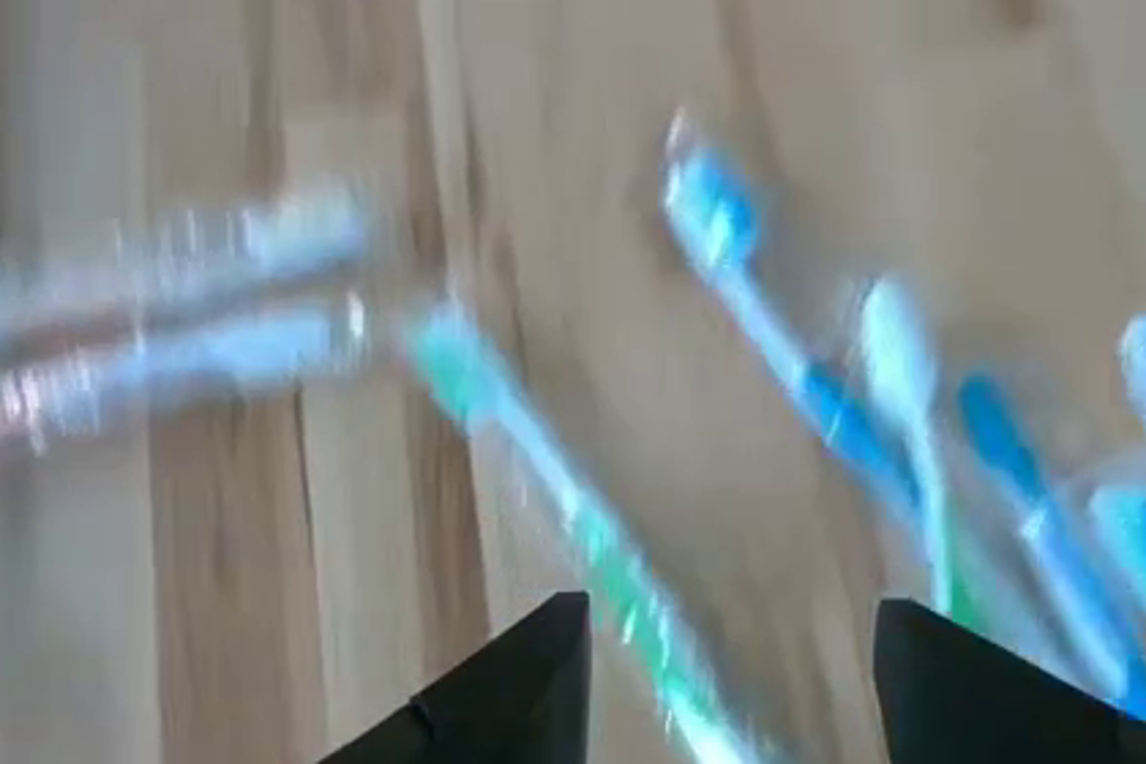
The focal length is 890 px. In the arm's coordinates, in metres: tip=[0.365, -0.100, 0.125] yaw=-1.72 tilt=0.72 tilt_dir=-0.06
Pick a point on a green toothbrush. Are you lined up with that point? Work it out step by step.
Green toothbrush: pixel (642, 609)
Going straight down, the gripper lands at: (732, 739)
Offset right in the image: about -0.021 m
Offset up in the image: about 0.031 m
Image right, in the arm's axes = (cos(yaw), sin(yaw)) = (cos(-1.72), sin(-1.72)) = (-0.149, -0.989)
Image up, in the arm's axes = (-sin(yaw), cos(yaw)) = (0.989, -0.149)
Move = offset right * image right + offset up * image up = -0.021 * (-0.149, -0.989) + 0.031 * (0.989, -0.149) = (0.034, 0.016) m
New position = tip + move = (0.365, -0.100) + (0.034, 0.016) = (0.399, -0.084) m
Length of the move = sqrt(0.034^2 + 0.016^2) = 0.038 m
Lined up (within 0.02 m)? 0.038 >= 0.02, so no
